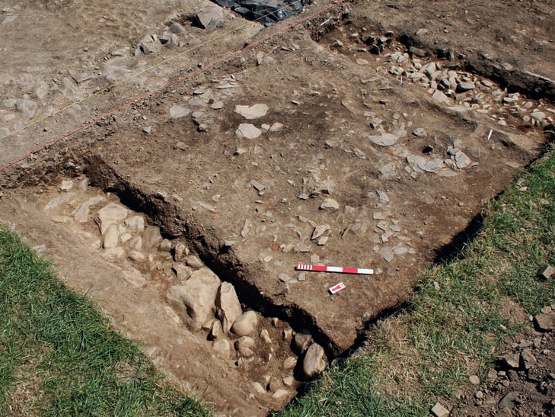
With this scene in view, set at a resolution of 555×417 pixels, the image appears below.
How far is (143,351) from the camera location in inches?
107

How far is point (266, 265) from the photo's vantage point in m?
3.15

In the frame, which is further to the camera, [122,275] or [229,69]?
[229,69]

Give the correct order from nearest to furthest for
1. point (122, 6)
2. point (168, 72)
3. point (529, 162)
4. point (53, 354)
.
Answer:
point (53, 354) → point (529, 162) → point (168, 72) → point (122, 6)

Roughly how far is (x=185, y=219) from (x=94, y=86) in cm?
186

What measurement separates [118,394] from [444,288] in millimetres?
1810

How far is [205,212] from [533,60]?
338cm

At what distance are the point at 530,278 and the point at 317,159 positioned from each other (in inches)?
64.8

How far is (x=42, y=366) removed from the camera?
258 cm

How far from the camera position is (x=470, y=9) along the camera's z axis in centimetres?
537

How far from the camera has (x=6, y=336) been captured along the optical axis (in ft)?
8.79

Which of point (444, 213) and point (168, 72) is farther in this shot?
point (168, 72)

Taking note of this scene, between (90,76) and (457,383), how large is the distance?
3.90m

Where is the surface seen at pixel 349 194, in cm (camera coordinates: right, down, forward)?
(50, -10, 358)

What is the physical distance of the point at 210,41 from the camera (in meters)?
4.98

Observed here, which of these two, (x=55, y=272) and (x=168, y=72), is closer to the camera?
(x=55, y=272)

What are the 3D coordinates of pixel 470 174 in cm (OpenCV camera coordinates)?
(141, -24, 373)

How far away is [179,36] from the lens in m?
5.14

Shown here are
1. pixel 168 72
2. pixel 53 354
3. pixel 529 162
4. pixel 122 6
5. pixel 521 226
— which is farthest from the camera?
pixel 122 6

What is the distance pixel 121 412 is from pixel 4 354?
693 mm

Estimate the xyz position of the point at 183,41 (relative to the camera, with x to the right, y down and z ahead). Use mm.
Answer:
(-918, -1635, 5058)

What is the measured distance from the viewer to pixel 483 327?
271 centimetres

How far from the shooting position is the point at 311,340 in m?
2.95
